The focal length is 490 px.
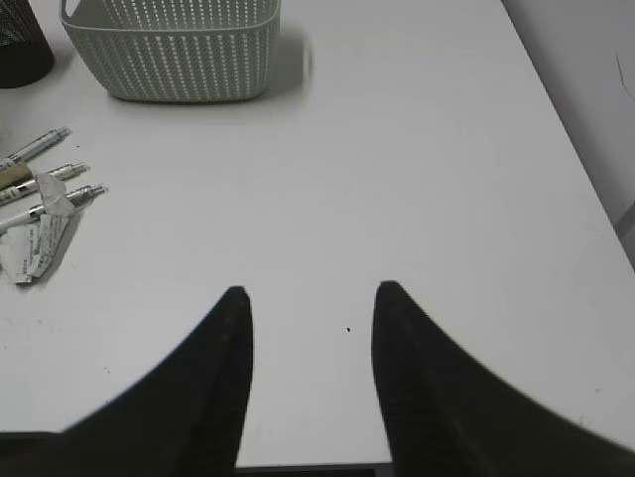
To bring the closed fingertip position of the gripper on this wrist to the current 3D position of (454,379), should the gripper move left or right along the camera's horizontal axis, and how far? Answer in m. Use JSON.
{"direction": "right", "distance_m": 0.023}

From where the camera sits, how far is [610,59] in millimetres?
484

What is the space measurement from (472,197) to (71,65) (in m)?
0.46

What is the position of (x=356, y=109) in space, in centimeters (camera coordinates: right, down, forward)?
(3.8, -11.5, 50.8)

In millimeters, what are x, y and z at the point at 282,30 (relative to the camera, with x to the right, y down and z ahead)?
(-46, -232, 599)

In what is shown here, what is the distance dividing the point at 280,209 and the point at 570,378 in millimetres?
255

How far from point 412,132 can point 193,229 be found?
232 mm

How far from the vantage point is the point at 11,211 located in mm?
427

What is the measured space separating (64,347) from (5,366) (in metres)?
0.04

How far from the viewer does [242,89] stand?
0.50 metres

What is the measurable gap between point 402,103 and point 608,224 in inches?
8.81

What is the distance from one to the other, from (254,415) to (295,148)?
250mm

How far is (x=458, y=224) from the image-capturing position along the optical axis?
417 mm

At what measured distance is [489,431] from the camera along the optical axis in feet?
0.21

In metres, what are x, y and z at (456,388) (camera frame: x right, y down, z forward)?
(0.021, 0.026, 0.076)

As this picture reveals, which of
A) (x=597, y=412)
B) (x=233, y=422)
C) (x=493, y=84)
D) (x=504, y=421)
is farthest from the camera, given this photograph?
(x=493, y=84)

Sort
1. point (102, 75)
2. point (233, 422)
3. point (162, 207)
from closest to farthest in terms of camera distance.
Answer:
1. point (233, 422)
2. point (162, 207)
3. point (102, 75)

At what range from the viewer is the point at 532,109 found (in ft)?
1.66

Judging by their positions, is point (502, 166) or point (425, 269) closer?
point (425, 269)

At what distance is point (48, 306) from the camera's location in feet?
1.22

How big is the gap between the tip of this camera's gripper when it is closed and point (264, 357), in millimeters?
240

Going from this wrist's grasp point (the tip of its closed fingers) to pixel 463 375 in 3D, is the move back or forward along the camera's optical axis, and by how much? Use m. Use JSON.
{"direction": "back", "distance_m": 0.042}

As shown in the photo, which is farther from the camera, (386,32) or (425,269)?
(386,32)

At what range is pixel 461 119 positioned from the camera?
497 millimetres

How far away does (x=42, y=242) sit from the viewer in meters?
0.39

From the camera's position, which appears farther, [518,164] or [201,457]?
[518,164]

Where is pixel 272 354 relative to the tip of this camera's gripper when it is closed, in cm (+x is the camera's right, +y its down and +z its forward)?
(-3.3, 7.0, 22.7)
